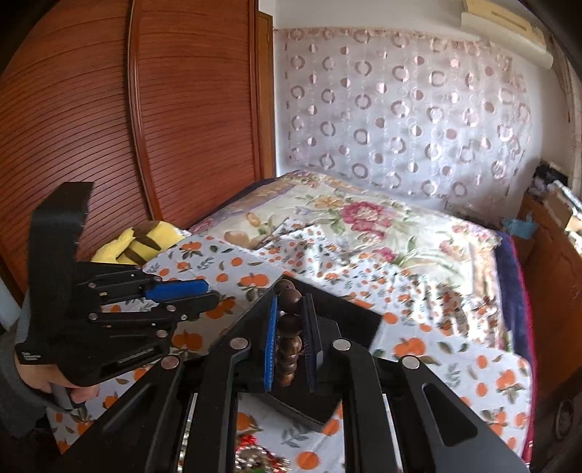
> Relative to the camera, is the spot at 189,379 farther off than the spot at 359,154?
no
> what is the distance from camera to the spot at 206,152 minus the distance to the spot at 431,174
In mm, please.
-600 mm
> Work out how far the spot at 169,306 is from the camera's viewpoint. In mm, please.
144 mm
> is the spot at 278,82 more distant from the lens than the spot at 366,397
yes
